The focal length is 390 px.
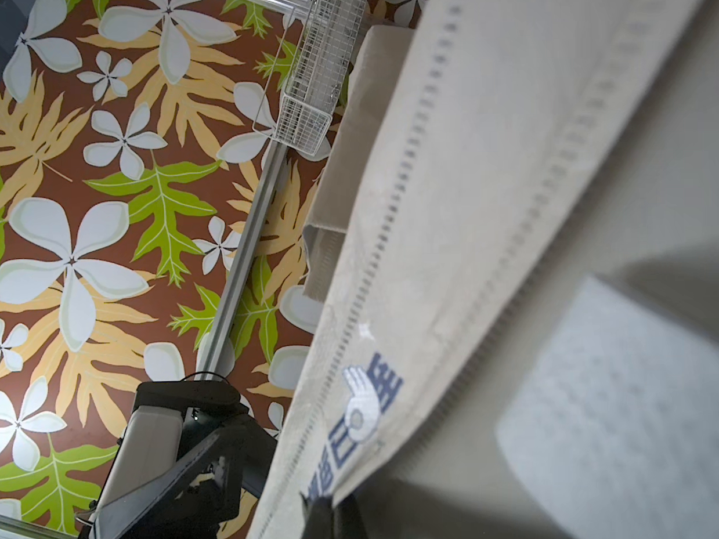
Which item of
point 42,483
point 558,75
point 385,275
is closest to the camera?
point 558,75

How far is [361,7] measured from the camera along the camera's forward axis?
26.41 inches

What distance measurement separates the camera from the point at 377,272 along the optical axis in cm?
8.2

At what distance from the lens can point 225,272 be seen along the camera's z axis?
711 millimetres

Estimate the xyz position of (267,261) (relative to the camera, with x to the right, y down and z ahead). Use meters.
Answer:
(-0.177, -0.013, 0.733)

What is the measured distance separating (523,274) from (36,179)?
88.8 centimetres

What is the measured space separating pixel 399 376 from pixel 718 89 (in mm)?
60

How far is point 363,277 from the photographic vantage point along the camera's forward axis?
0.085 m

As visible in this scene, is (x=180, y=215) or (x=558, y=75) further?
(x=180, y=215)

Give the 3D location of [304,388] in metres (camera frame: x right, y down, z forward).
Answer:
(-0.015, 0.030, 0.104)

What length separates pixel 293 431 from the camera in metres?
0.105

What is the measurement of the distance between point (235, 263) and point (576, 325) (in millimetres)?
695

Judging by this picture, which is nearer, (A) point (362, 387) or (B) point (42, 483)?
(A) point (362, 387)

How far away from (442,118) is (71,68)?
934 mm

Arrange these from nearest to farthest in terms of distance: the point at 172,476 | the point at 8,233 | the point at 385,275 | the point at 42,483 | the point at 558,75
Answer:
the point at 558,75 → the point at 385,275 → the point at 172,476 → the point at 42,483 → the point at 8,233

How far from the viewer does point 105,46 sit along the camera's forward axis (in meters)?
0.745

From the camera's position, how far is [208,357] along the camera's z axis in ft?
2.152

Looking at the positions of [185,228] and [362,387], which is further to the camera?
[185,228]

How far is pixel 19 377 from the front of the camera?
617 millimetres

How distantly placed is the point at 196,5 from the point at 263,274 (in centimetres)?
53.1

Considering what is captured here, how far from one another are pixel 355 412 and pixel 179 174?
0.751 m

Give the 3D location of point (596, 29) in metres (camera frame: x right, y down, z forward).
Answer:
(0.029, -0.027, 0.052)

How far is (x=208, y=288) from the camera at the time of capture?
0.701m
